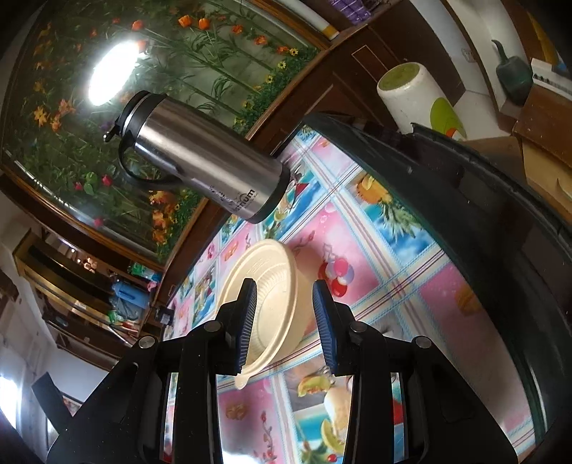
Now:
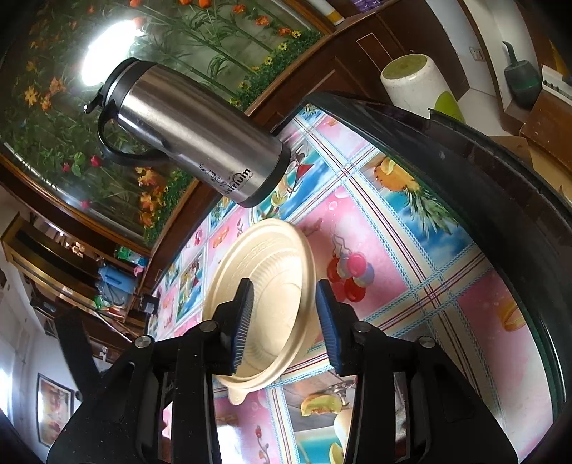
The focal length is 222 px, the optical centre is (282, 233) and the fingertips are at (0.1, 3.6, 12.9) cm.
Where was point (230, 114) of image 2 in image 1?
[234, 140]
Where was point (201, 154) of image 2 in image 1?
[211, 177]
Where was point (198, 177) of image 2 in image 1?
[208, 197]
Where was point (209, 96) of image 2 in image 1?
[215, 125]
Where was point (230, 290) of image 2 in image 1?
[235, 294]
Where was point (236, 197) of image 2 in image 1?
[243, 215]
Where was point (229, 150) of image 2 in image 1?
[235, 173]
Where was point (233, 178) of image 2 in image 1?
[240, 198]
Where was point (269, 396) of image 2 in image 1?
[273, 382]
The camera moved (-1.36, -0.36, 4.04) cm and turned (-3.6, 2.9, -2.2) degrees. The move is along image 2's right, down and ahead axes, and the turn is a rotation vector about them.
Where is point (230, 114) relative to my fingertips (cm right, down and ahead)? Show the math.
Match in image 1: (234, 140)
Lens distortion: too large to triangulate
Estimated depth ~ 26.3 cm
Right of the camera ~ -7.1 cm
Down from the camera ~ -16.2 cm
From the fingertips = (right, down, depth) - fingertips = (-7.1, -16.2, 26.3) - (0.1, 3.6, 12.9) = (-7.2, -19.8, 13.4) cm
Between the fingers? no
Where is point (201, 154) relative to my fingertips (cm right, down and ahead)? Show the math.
Match in image 1: (211, 177)
Lens distortion: small
With the camera's turn undone = (211, 177) rotated by (3.6, -2.9, 2.2) degrees = (200, 158)
Disparity in y = 158 - 154 = 4 px, too small to triangulate
Estimated depth ~ 26.6 cm
Right of the camera ~ -10.8 cm
Down from the camera ~ -10.6 cm
From the fingertips = (right, down, depth) - fingertips = (-10.8, -10.6, 26.6) - (0.1, 3.6, 12.9) = (-10.9, -14.2, 13.7) cm
Between the fingers? no
